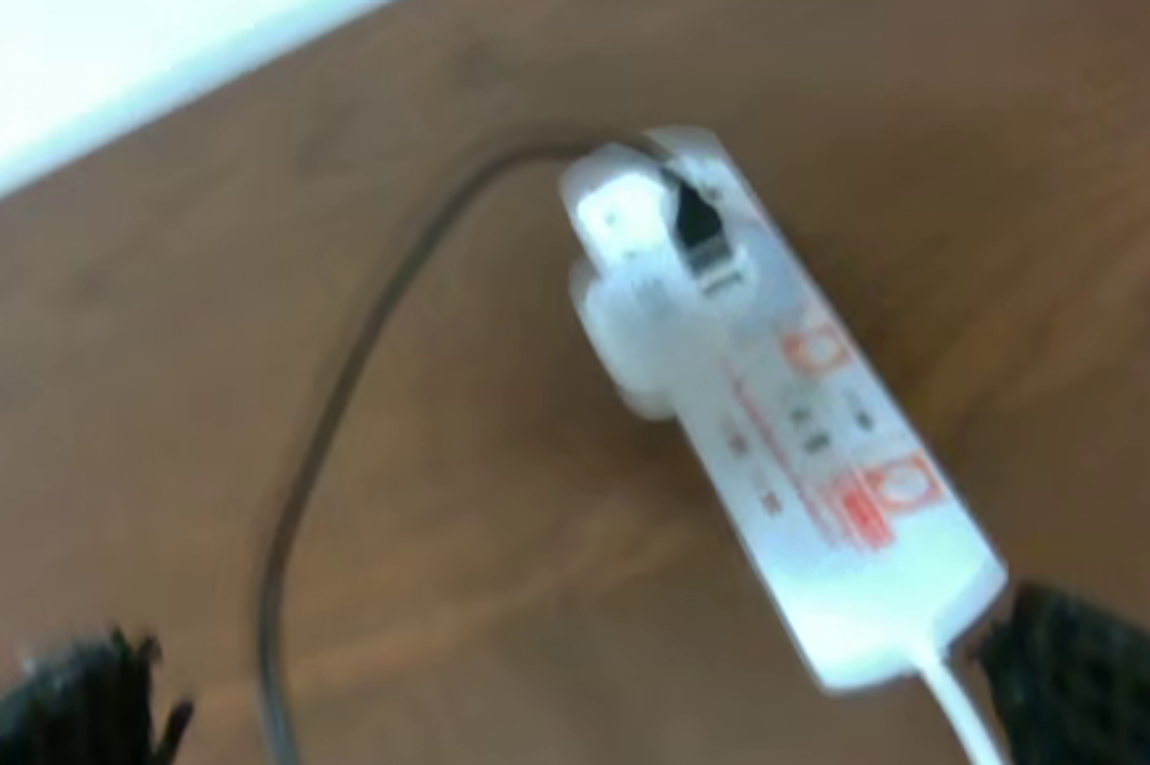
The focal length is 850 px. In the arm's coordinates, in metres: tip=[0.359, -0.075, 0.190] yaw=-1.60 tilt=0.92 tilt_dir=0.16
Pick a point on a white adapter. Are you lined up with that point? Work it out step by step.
White adapter: at (719, 336)
Where the gripper would land if it went straight down: (697, 761)
Gap right in the picture ~ 0.021 m
Gap up in the picture ~ 0.120 m
Picture right, in the arm's axes = (cos(yaw), sin(yaw)) = (cos(-1.60), sin(-1.60)) = (-0.029, -1.000)
Picture up, in the arm's axes = (-sin(yaw), cos(yaw)) = (1.000, -0.029)
Move = gap right * picture right + gap up * picture up = 0.021 * (-0.029, -1.000) + 0.120 * (1.000, -0.029) = (0.119, -0.024) m
New position = tip + move = (0.359, -0.075) + (0.119, -0.024) = (0.478, -0.099) m
Length of the move = sqrt(0.119**2 + (-0.024)**2) = 0.121 m
Lined up (within 0.02 m)? 0.121 >= 0.02, so no
